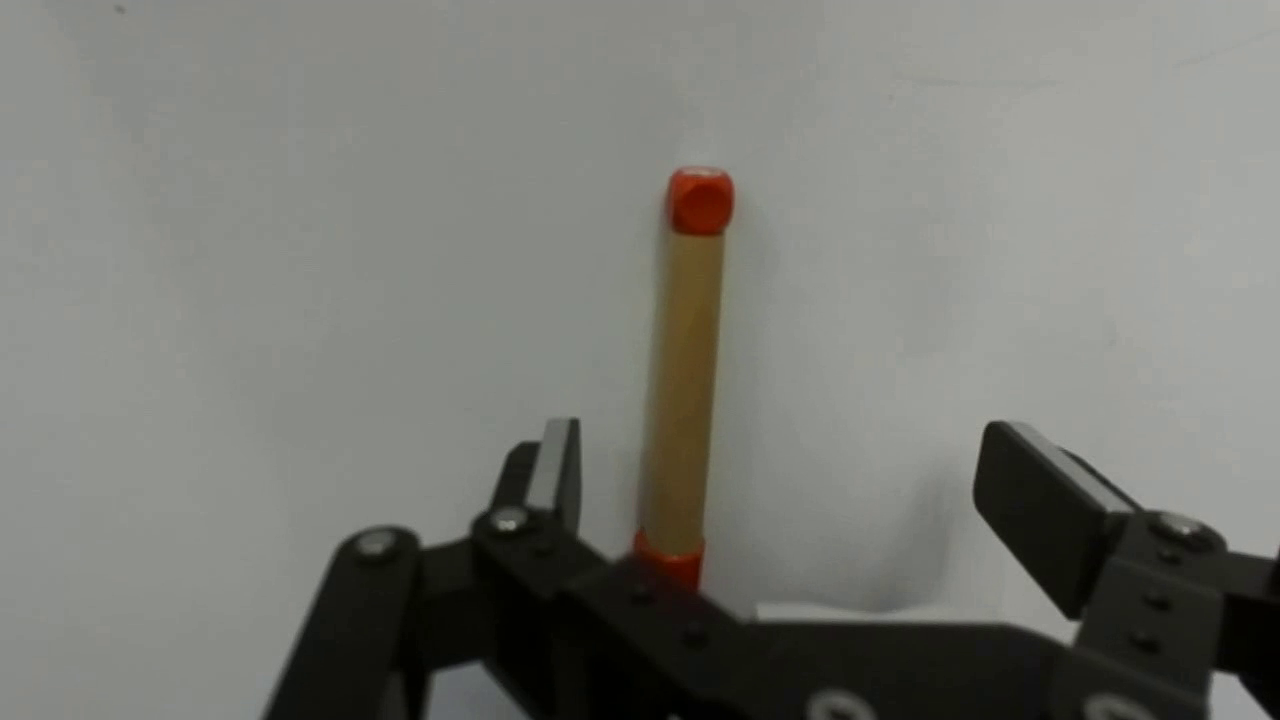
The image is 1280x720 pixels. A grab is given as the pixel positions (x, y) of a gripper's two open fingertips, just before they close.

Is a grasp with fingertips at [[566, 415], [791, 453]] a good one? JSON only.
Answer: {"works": true}

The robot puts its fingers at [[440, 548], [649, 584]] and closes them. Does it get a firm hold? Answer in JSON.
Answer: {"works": false, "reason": "misses"}

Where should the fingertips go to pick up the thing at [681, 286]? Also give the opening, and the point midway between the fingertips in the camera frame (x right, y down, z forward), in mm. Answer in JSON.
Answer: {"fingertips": [[633, 333], [747, 334]], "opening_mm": 25, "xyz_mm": [11, -6, 158]}

